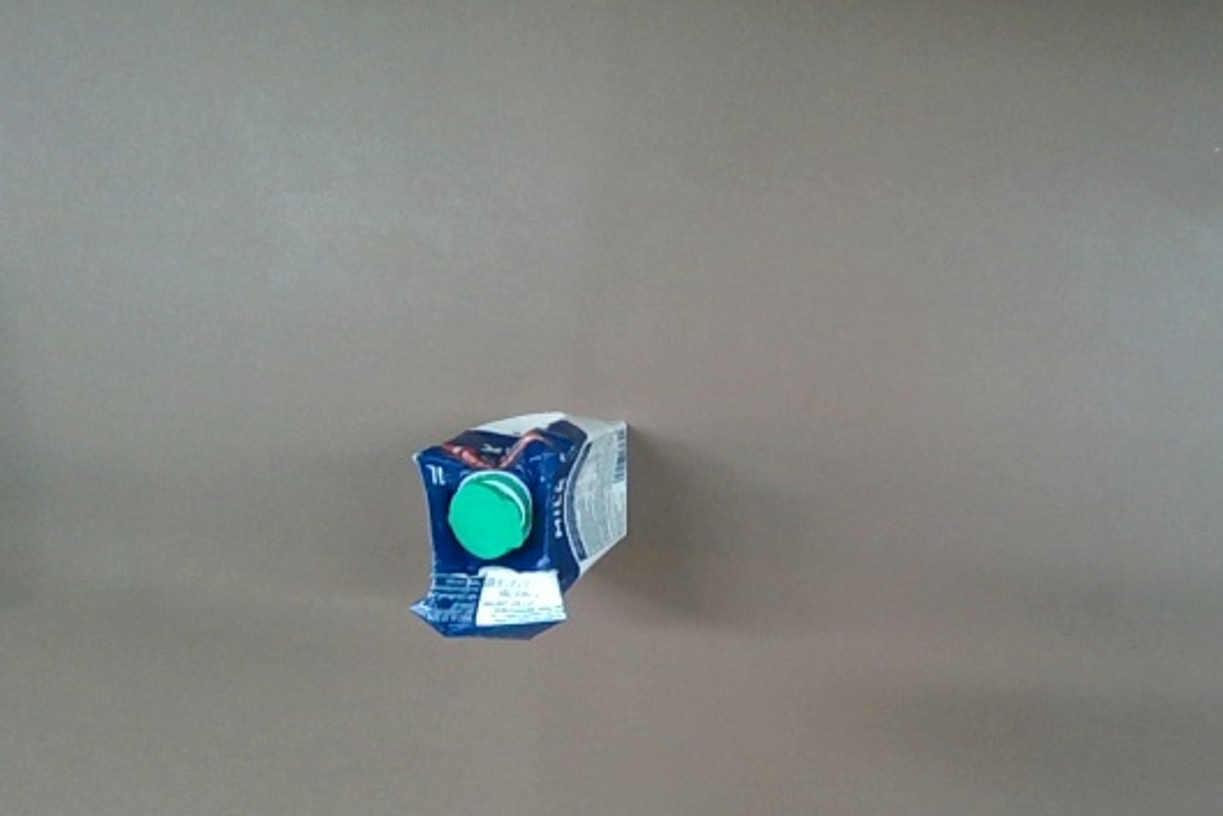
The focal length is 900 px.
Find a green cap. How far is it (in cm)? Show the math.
Pixel: (488, 516)
Edges: (490, 472), (490, 558)
Size in pixels = 558 − 472 = 86 px
Physical size ≈ 3.4 cm
Distance = focal length × physical size ÷ size in pixels = 900 × 3.4 ÷ 86 = 35.6 cm
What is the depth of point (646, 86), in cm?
50.3
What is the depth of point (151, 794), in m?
0.588
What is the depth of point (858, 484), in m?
0.544
